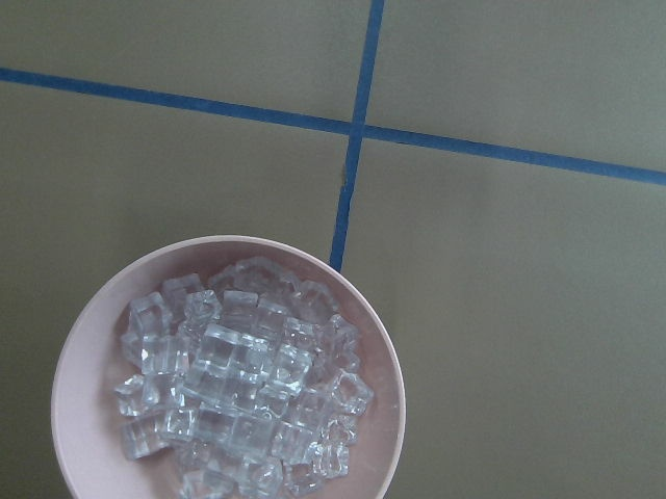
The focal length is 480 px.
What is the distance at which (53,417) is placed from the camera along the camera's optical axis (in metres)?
0.271

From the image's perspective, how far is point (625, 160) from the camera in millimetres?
377

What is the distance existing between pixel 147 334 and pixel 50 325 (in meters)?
0.113

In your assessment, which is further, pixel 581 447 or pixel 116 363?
pixel 581 447

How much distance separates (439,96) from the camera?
0.375 meters

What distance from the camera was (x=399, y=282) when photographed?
14.67 inches

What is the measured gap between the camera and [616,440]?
37.4cm

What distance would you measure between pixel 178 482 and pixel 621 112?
42.8cm

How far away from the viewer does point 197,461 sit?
0.317 metres

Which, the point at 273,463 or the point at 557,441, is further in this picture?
the point at 557,441

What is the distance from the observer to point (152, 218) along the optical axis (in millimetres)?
371

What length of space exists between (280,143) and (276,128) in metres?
0.013

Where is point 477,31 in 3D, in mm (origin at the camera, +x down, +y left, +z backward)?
(-169, -112, -376)

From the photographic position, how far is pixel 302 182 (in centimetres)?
37.3

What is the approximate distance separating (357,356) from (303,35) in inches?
9.72

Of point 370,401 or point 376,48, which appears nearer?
point 370,401

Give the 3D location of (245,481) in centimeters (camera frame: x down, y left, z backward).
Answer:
(15.4, 5.9, -31.6)

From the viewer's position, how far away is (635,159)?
0.377 metres

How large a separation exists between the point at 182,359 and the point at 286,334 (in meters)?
0.068

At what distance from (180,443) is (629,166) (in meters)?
0.388

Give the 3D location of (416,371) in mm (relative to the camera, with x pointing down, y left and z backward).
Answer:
(96, -64, -372)
